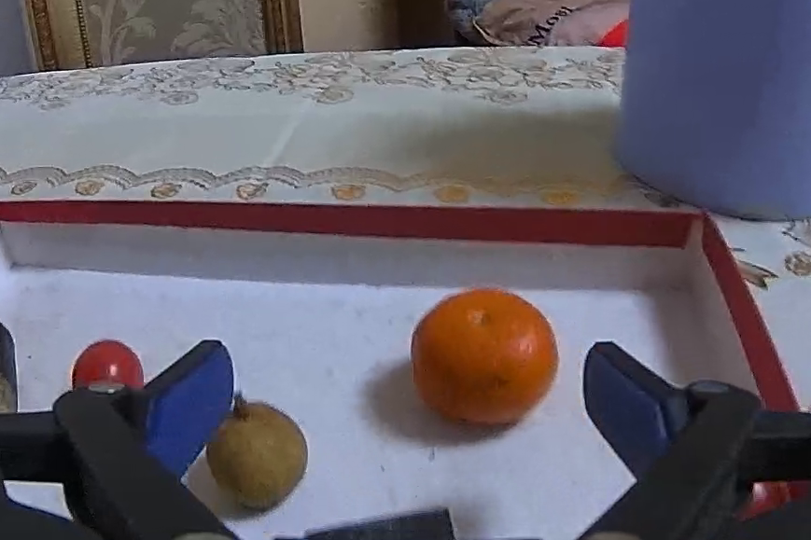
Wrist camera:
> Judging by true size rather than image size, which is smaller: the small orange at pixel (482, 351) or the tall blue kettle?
small orange
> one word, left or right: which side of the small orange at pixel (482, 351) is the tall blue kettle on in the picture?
right
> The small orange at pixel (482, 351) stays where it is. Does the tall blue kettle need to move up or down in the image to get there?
down
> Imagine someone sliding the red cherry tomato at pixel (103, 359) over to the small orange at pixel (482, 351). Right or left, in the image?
right
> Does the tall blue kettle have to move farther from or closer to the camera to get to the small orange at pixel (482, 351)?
closer
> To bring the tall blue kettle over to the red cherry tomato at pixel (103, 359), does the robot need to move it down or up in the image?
down
